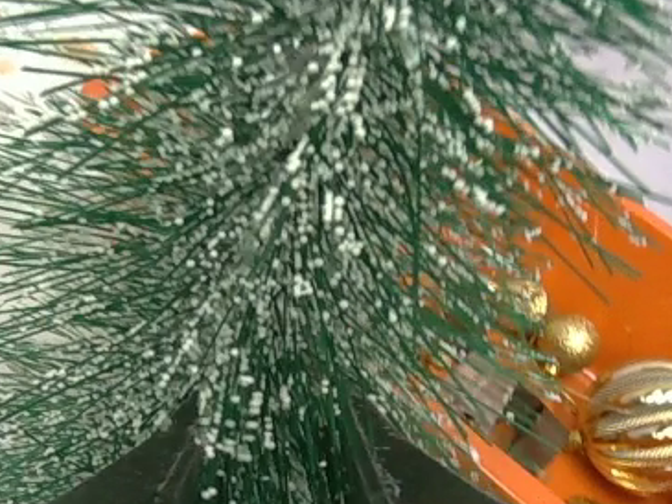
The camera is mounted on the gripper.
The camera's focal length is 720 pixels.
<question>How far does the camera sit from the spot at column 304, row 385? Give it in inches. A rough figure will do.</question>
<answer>Estimated at 5 inches.</answer>
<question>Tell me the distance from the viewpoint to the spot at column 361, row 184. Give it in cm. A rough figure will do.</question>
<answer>The depth is 12 centimeters.</answer>
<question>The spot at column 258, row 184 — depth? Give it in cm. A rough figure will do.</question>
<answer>The depth is 12 centimeters.</answer>
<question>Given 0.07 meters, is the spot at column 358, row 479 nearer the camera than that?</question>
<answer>no</answer>
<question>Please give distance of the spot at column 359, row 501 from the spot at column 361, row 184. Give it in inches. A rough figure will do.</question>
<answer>Best guess: 2 inches.</answer>
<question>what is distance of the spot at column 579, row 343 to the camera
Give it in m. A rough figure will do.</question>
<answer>0.46 meters.</answer>
